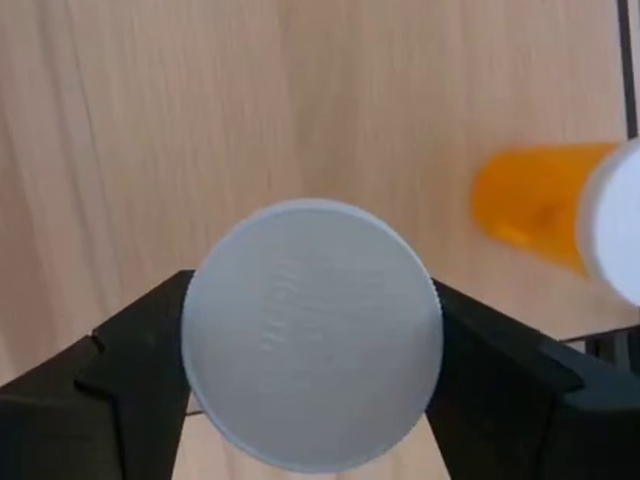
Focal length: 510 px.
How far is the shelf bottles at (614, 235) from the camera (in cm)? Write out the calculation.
True span ≈ 3.8 cm
Endpoints: (614, 145), (614, 290)
Apparent span = 290 - 145 = 145 px
Depth = focal length · true span / apparent span = 510 · 3.8 / 145 = 13.4 cm
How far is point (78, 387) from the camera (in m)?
0.059
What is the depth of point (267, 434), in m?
0.086
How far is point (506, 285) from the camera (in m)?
0.198
